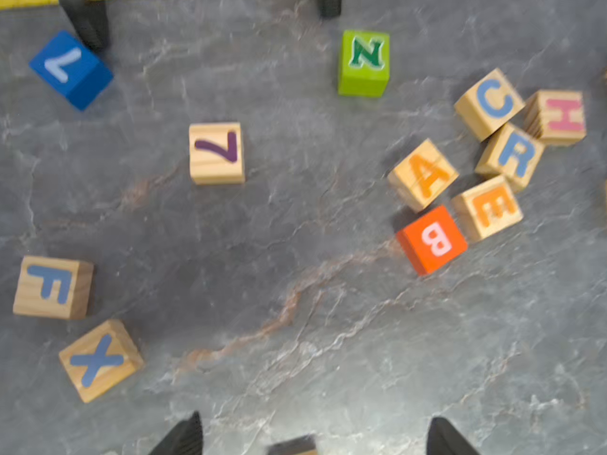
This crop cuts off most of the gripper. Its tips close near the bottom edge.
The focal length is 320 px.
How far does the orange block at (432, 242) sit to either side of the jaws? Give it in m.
0.077 m to the right or so.
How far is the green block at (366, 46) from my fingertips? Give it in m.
Close to 0.201 m.
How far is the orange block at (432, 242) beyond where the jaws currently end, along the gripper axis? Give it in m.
The orange block at (432, 242): 0.110 m.
